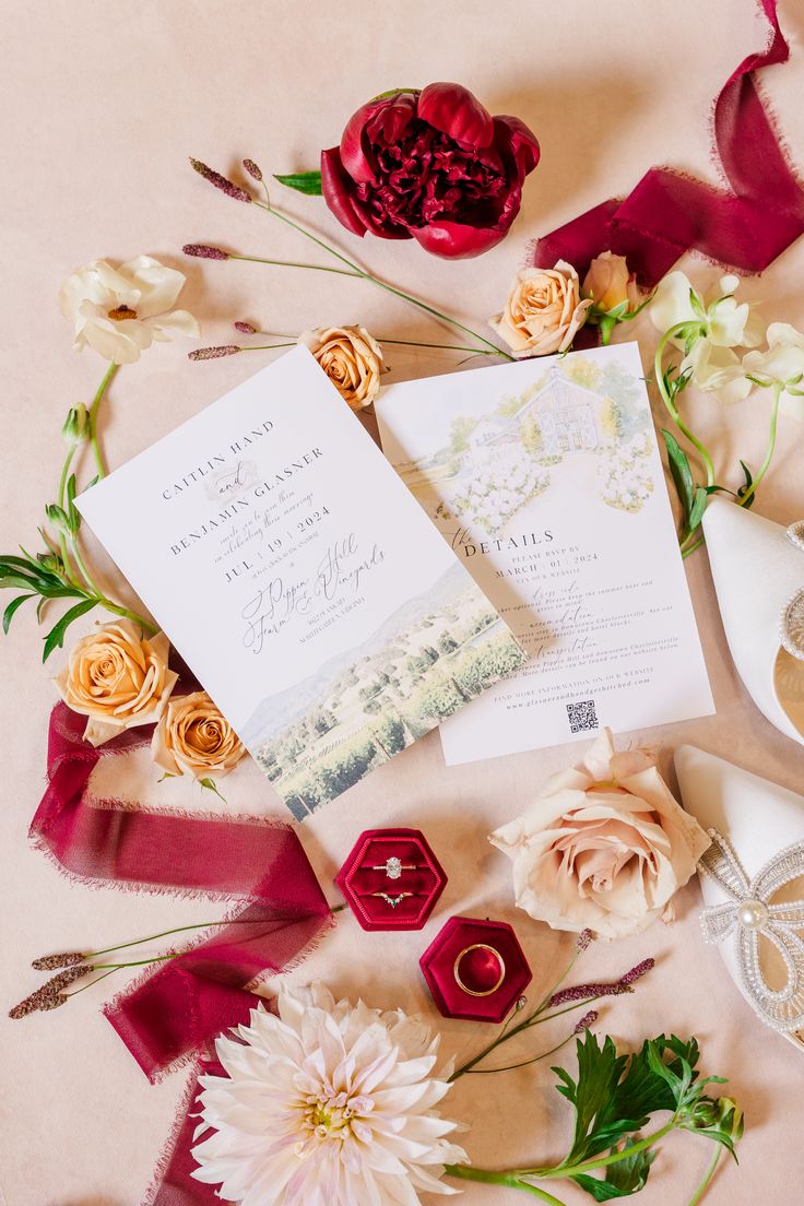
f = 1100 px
The cream rose at pixel (603, 844) is roughly 0.08 m across.
The physical width of the deep red peony comes out to 0.10 m.
Edge to edge, the red velvet ring box at pixel (392, 879) spans 0.05 m.
The breadth of the wedding invitation card at pixel (300, 582) is about 0.13 m.
The distance from the camera to the deep red peony comes out to 0.50 m.
The maximum extent of the wedding invitation card at pixel (300, 582) is roughly 0.18 m.
